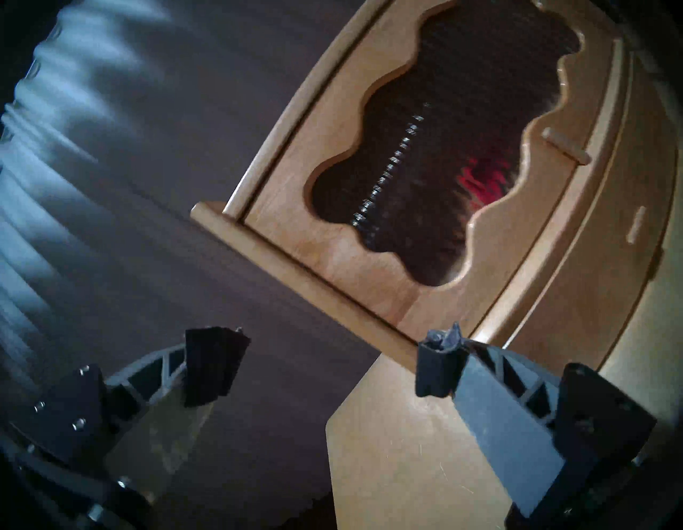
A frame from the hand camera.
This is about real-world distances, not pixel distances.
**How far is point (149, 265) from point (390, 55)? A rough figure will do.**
1172 mm.

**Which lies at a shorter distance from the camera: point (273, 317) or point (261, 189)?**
Point (261, 189).

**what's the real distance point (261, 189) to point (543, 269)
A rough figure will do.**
214 mm.

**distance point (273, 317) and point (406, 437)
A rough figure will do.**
806 mm.

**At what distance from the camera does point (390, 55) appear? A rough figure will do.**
178 mm.

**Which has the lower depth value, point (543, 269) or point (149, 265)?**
Point (543, 269).

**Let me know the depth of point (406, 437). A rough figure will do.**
384 mm.

